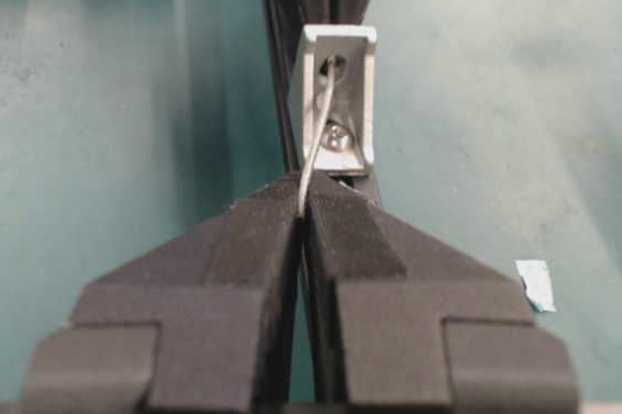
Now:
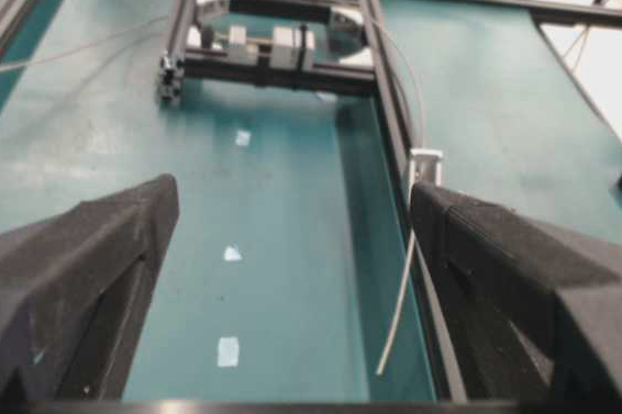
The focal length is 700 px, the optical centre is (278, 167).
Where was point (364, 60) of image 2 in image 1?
out of view
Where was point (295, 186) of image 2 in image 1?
[83, 93]
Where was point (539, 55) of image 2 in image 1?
out of view
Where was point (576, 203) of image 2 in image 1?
[611, 90]
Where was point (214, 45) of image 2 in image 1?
out of view
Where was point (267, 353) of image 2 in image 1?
out of view
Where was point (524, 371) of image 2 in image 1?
on the gripper
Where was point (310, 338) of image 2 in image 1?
out of view
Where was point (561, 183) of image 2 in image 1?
[582, 51]
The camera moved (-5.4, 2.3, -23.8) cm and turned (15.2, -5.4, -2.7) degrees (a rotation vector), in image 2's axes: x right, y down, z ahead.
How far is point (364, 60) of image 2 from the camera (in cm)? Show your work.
Same point in image 1: out of view, so can't triangulate
Estimated depth ≈ 57.6 cm
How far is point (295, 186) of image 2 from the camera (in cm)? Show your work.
Same point in image 1: (83, 93)
Lens distortion: small
Without the rotation = (83, 93) rotated by (-15.2, 5.4, 2.7) degrees = (151, 272)
Disparity in x = 151 - 295 = -144 px
Pixels from centre = 151 - 278 = -127 px
Depth = (focal length · move right - pixels from centre · move ahead) / disparity = (700 · (-5.4) - (-127) · (-23.8)) / (-144) = (-3780 - 3022.6) / (-144) = -6802.6 / (-144) = 47.2 cm
